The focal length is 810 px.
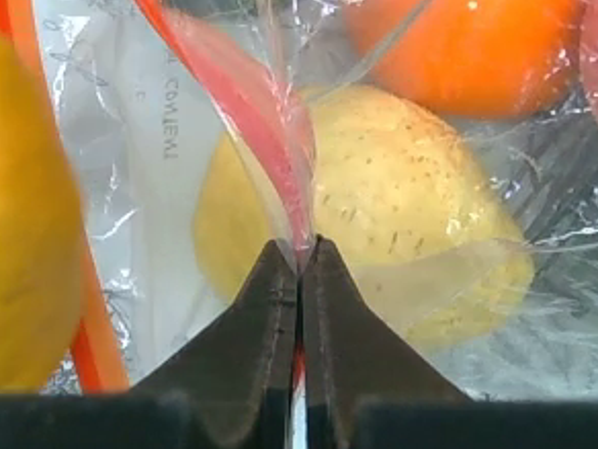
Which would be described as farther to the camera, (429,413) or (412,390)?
(412,390)

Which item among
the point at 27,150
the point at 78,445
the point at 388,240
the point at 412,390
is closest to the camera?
the point at 78,445

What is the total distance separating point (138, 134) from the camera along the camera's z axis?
272 millimetres

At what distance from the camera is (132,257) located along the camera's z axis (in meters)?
0.283

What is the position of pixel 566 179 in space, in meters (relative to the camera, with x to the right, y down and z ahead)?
(0.073, -0.012, 0.218)

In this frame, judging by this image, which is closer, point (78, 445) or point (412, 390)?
point (78, 445)

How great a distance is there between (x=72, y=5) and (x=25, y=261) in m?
0.149

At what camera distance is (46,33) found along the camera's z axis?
0.886ft

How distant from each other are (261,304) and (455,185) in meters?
0.099

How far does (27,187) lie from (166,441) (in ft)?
0.381

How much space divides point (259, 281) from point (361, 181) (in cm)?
7.9

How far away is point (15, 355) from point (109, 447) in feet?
0.418

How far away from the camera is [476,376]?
26.0cm

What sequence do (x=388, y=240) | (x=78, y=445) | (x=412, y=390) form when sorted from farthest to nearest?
1. (x=388, y=240)
2. (x=412, y=390)
3. (x=78, y=445)

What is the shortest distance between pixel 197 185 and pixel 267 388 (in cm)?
19.3

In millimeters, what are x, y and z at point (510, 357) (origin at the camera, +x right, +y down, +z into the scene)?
(66, 41, 255)

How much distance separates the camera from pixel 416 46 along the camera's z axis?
21.4 cm

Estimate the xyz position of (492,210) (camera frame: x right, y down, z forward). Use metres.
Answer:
(0.049, -0.004, 0.204)

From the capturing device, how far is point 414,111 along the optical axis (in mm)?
205

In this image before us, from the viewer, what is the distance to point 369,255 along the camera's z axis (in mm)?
197

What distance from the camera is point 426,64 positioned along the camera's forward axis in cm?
21.3

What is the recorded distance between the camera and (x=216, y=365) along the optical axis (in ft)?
0.295
